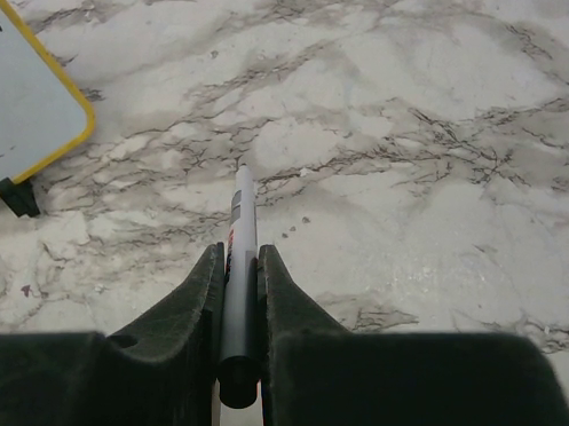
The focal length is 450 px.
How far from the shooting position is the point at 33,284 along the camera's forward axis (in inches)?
13.47

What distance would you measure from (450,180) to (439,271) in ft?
0.22

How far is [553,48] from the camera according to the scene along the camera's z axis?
340 millimetres

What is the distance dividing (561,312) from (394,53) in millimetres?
219

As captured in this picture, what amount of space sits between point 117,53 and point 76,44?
0.148 ft

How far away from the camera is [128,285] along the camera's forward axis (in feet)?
1.09

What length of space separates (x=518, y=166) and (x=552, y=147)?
0.03 m

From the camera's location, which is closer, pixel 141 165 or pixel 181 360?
pixel 181 360

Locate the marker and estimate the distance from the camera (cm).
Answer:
[244, 206], 17.5 cm

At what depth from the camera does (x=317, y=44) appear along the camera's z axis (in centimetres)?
36.6

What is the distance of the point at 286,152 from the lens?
345 mm

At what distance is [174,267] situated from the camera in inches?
13.08

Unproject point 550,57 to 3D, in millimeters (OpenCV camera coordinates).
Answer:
(199, -117, 339)

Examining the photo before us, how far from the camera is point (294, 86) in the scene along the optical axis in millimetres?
359

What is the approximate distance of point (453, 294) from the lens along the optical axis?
304 mm

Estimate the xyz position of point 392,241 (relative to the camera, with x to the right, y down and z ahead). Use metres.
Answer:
(0.075, 0.019, 0.318)

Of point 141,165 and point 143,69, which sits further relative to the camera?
point 143,69

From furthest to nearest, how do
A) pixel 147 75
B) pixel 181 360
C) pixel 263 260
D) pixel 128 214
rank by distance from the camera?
1. pixel 147 75
2. pixel 128 214
3. pixel 263 260
4. pixel 181 360
